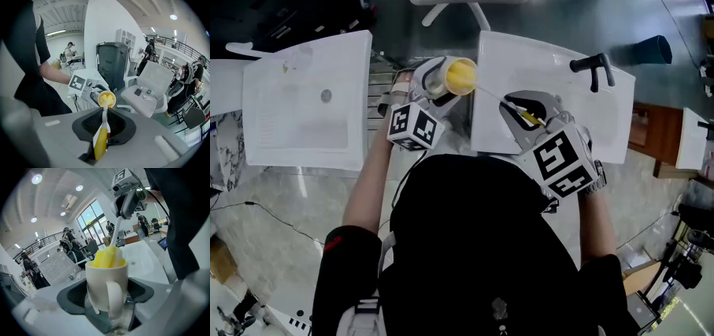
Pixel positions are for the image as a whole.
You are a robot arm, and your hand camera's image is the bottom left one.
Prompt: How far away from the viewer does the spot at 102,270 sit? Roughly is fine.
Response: Roughly 6 cm.

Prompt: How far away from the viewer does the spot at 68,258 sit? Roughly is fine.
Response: Roughly 65 cm.

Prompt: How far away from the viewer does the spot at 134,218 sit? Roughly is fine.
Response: Roughly 289 cm.

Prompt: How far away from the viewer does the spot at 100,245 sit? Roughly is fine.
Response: Roughly 524 cm.

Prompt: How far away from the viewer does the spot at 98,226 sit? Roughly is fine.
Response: Roughly 438 cm.

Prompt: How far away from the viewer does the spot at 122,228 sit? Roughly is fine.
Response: Roughly 355 cm.

